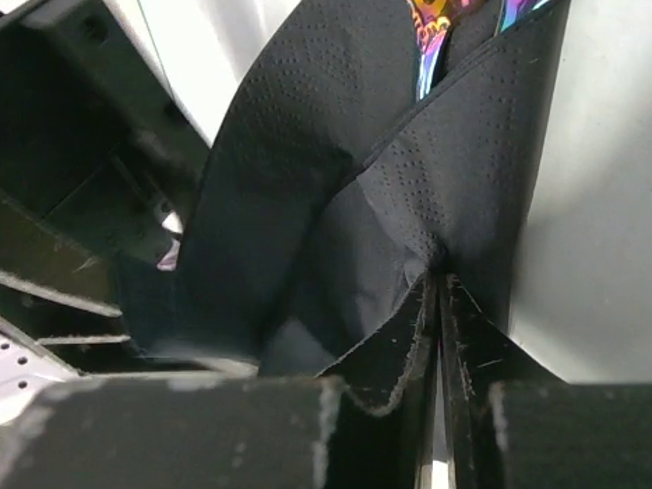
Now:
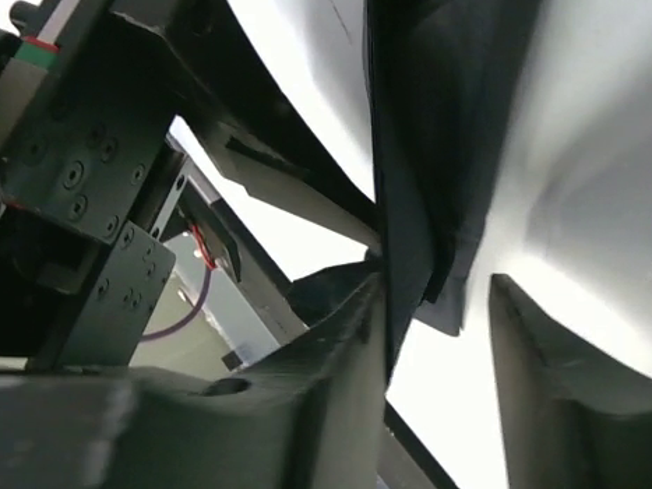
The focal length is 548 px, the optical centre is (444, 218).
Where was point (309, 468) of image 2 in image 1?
on the gripper
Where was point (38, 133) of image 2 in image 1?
out of view
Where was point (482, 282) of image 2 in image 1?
hidden
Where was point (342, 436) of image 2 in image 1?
on the gripper
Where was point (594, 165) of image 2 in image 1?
[577, 304]
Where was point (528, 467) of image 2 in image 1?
on the gripper
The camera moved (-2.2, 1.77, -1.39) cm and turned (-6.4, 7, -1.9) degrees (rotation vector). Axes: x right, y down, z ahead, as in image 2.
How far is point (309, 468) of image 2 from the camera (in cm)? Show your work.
Same point in image 1: it moves with the camera, so can't triangulate
Depth by eye ≈ 6.1 cm
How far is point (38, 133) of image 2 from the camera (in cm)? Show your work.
Same point in image 1: out of view, so can't triangulate
Depth by eye ≈ 10.5 cm
